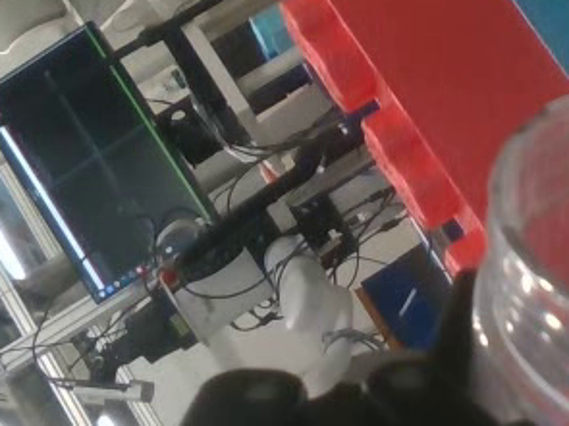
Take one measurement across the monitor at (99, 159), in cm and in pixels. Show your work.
Physical span ~ 27.2 cm
Edge pixels: (34, 202), (154, 125)
Span in pixels = sqrt((154 - 34)**2 + (202 - 125)**2) = 143 px
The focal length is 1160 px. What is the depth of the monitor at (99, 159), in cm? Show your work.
Distance = focal length * physical span / span in pixels = 1160 * 27.2 / 143 = 220.6 cm
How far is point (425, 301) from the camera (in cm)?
371.0
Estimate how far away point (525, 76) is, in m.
1.034
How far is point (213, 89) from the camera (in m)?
2.264
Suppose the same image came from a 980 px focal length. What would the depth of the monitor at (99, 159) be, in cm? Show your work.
Distance = focal length * physical span / span in pixels = 980 * 27.2 / 143 = 186.4 cm
